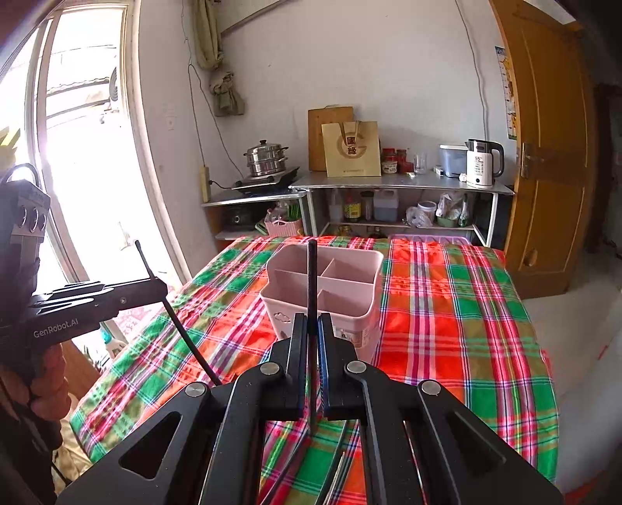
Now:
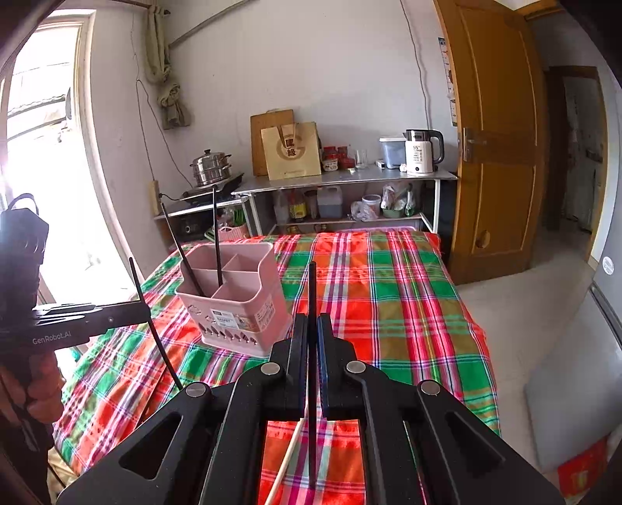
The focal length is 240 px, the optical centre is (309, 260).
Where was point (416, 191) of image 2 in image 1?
[470, 202]
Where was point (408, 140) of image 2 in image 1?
[470, 150]
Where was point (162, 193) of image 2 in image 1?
[212, 180]
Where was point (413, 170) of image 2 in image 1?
[473, 181]
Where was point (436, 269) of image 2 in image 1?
[510, 289]
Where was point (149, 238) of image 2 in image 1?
[196, 225]
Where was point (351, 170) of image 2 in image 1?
[410, 174]
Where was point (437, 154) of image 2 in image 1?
[496, 167]
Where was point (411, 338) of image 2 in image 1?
[494, 358]
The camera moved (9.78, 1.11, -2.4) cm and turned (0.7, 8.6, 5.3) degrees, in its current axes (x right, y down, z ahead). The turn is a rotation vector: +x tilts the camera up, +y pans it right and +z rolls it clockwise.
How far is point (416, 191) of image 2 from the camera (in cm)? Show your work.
Match in image 1: (470, 202)
Lens distortion: too large to triangulate
Estimated depth ≈ 140.8 cm
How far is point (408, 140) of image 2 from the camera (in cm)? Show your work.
Match in image 1: (470, 150)
Lens distortion: too large to triangulate
Estimated depth ≈ 101.3 cm
